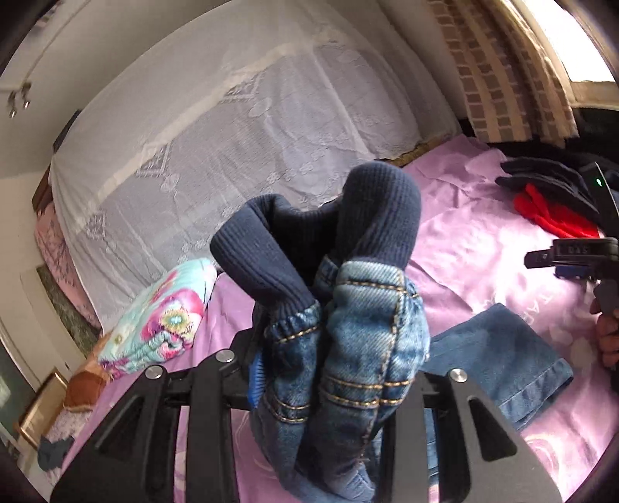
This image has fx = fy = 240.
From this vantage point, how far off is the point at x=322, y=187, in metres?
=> 0.806 metres
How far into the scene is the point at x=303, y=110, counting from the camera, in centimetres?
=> 71.8 centimetres
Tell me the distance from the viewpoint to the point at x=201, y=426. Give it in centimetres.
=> 4.3 centimetres
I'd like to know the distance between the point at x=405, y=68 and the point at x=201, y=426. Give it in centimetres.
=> 107.2 centimetres
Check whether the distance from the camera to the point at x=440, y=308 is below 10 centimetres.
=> No
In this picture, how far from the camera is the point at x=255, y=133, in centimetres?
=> 76.1 centimetres
